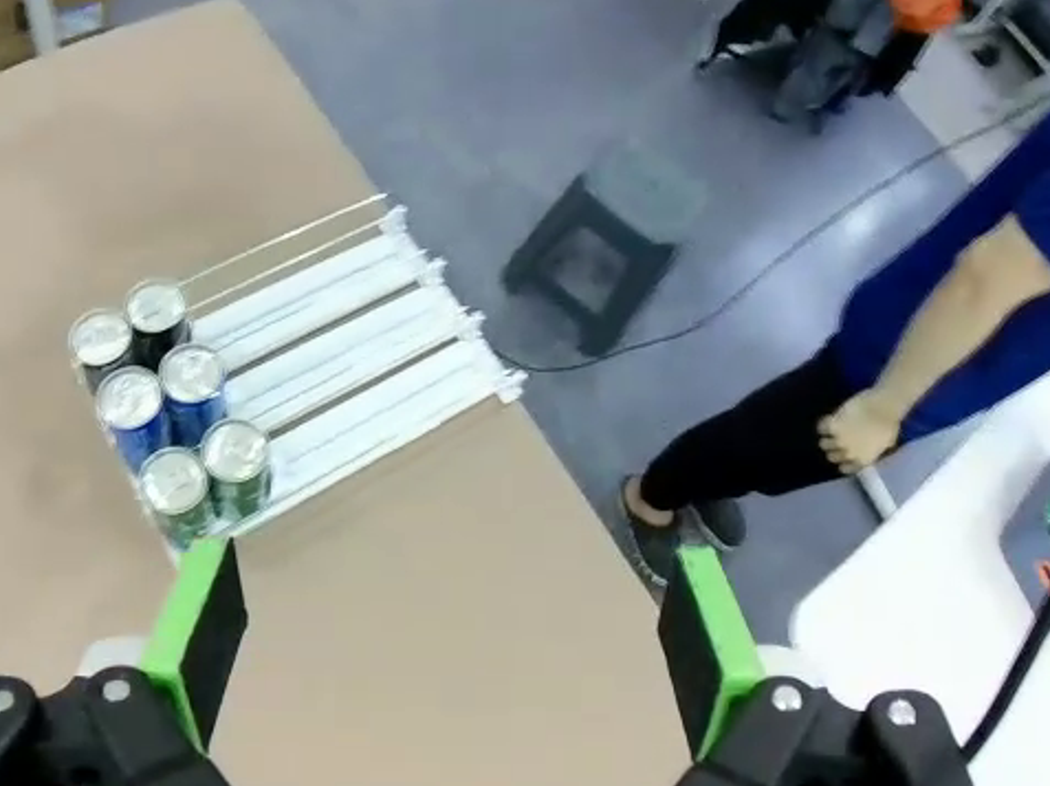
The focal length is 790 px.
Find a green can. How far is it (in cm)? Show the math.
Pixel: (236, 445)
Endpoints: (205, 467), (269, 467)
Size in the image = 269 - 205 = 64 px
Actual size ~ 4.9 cm
Distance = focal length * actual size / size in the image = 790 * 4.9 / 64 = 60.5 cm
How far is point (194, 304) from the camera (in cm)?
79.1
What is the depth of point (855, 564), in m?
0.82
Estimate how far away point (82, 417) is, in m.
0.71
